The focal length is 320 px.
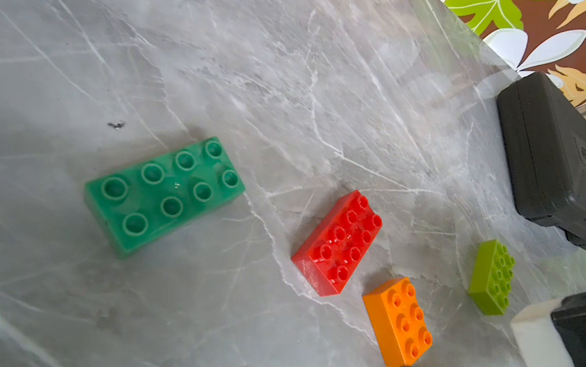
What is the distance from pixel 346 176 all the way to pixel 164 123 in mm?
130

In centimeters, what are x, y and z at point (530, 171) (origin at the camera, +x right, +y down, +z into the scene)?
(30.4, -1.4, 38.1)

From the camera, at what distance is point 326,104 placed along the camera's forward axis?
260 mm

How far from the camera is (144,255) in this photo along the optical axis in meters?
0.159

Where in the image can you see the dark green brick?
[164,194]

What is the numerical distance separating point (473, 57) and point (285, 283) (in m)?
0.444

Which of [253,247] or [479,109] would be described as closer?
[253,247]

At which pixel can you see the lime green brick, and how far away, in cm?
[492,277], 27.9 cm

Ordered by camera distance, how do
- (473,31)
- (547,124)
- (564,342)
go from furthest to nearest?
(473,31), (547,124), (564,342)

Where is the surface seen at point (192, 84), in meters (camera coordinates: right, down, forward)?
(-0.059, -0.055, 0.203)

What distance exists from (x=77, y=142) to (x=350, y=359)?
0.188m

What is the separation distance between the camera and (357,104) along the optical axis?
28.1cm

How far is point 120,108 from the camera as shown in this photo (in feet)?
0.579

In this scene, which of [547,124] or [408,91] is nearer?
[408,91]

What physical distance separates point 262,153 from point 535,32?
56.5 cm

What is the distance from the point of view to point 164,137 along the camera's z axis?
183 millimetres

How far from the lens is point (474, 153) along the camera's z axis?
14.69 inches

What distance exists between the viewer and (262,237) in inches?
7.61

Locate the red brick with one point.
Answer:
(337, 243)

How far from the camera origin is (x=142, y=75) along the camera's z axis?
189 mm
